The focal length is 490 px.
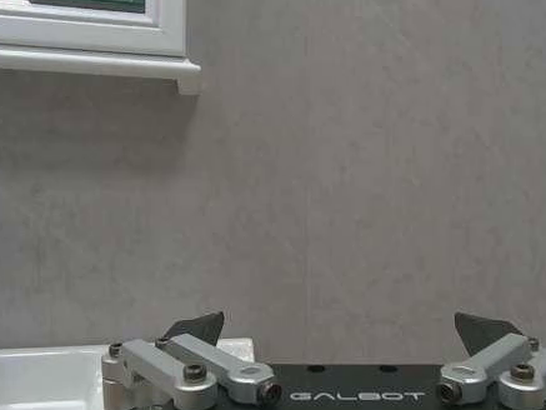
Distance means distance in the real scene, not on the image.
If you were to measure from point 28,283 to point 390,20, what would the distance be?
68.4 centimetres

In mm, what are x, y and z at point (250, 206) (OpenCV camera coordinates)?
(-33, 3, 759)

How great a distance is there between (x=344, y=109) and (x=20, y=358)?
0.589m

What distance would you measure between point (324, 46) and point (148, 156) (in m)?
0.324

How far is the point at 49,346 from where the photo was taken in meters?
0.714

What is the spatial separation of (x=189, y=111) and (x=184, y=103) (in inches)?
0.58

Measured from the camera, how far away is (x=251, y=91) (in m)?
0.760

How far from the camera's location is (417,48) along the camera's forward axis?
0.800 metres

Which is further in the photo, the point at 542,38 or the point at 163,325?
the point at 542,38

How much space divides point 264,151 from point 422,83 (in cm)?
29.4

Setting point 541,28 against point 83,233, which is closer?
point 83,233

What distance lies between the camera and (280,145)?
0.766 meters

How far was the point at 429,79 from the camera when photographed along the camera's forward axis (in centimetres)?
80.3

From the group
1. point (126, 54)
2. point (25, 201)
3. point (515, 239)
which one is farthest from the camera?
point (515, 239)

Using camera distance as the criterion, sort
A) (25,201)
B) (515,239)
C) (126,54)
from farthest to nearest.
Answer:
1. (515,239)
2. (25,201)
3. (126,54)

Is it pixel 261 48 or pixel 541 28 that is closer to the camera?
pixel 261 48

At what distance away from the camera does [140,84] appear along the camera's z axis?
2.407ft

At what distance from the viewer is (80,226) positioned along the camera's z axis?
721 mm

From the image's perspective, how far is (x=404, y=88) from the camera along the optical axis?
797 millimetres

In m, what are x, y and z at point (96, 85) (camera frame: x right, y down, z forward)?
(-0.252, -0.172, 0.725)

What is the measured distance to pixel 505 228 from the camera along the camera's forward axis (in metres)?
0.823

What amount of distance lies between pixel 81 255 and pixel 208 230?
0.181 metres

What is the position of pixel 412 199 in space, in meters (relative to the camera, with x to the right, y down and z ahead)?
(0.234, -0.009, 0.798)
